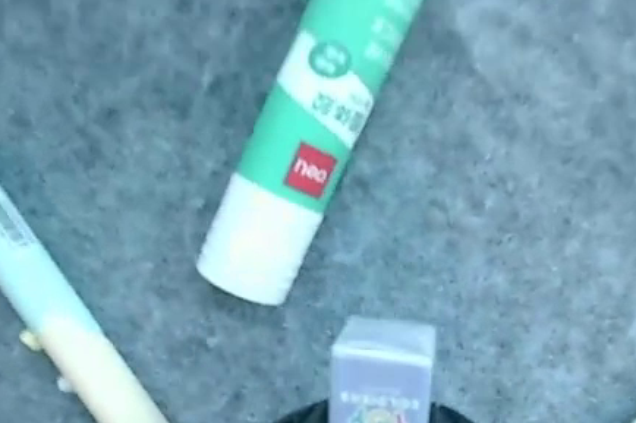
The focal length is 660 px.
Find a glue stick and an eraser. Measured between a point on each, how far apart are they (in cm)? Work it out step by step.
Glue stick: at (323, 138), depth ~ 12.7 cm
Eraser: at (383, 387), depth ~ 10.9 cm
Gap in the image plane ~ 4.7 cm
Depth gap = 12.7 - 10.9 = 1.8 cm
Straight-line distance = sqrt(gap in the image plane**2 + depth gap**2) = sqrt(4.7**2 + 1.8**2) = 5.0 cm
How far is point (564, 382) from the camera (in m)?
0.154
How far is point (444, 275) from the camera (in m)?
0.150
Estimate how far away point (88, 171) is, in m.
0.146
